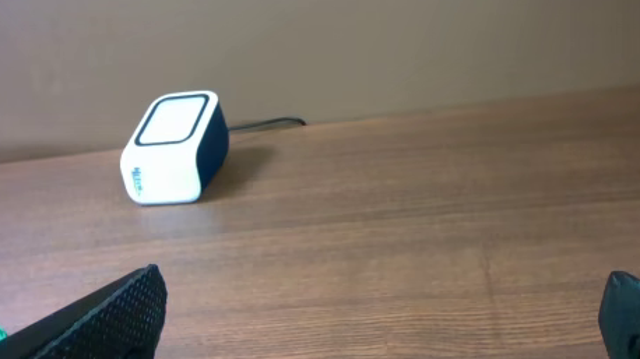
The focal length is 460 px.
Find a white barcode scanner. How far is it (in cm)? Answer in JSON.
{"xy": [178, 147], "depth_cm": 48.2}
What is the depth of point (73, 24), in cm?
58.9
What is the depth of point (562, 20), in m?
0.584
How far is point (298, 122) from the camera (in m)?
0.650
